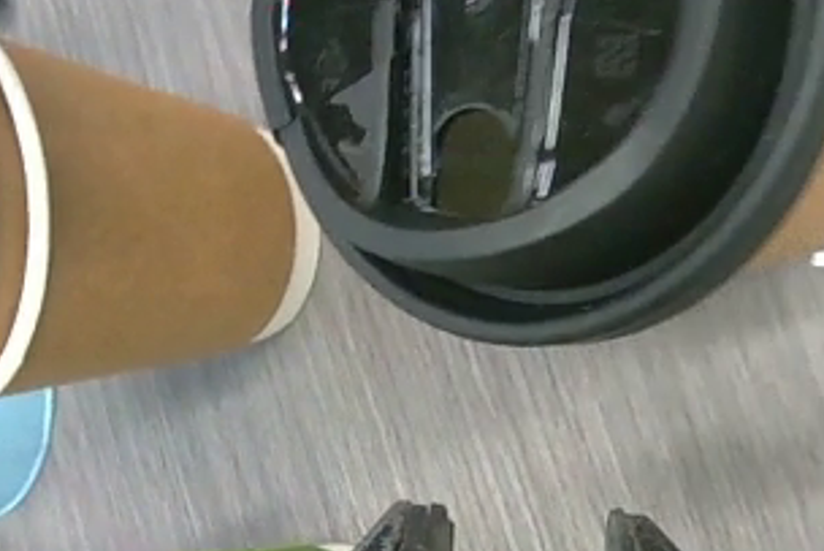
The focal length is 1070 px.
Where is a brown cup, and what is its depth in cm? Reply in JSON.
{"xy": [174, 221], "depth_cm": 23.9}
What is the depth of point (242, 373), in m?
0.309
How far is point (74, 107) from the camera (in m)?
0.220
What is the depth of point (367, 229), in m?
0.142
